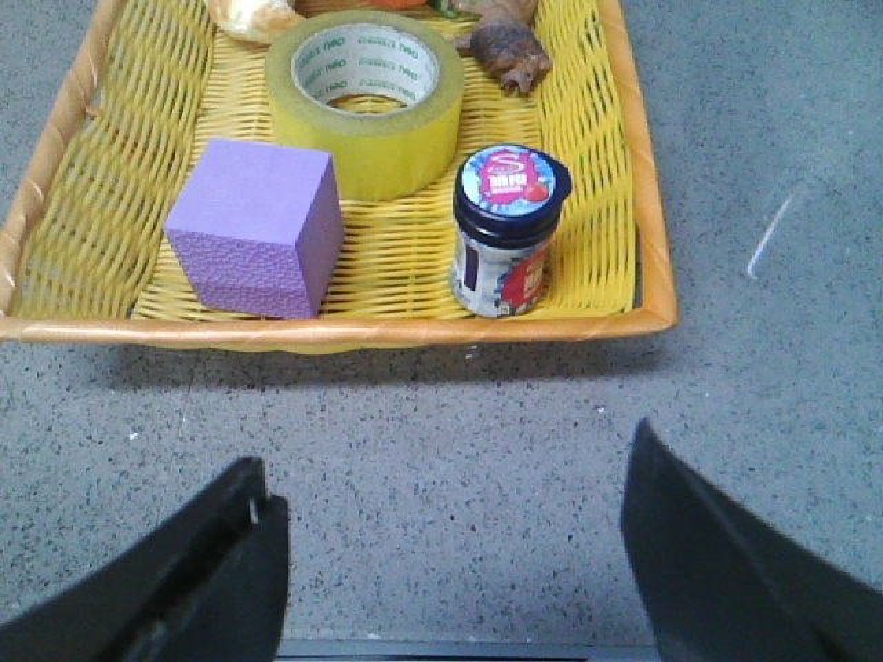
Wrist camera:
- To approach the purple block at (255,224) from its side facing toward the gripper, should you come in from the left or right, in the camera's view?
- Right
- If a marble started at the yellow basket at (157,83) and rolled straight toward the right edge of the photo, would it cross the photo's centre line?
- Yes
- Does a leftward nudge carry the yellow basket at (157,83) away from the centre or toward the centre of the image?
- Away from the centre
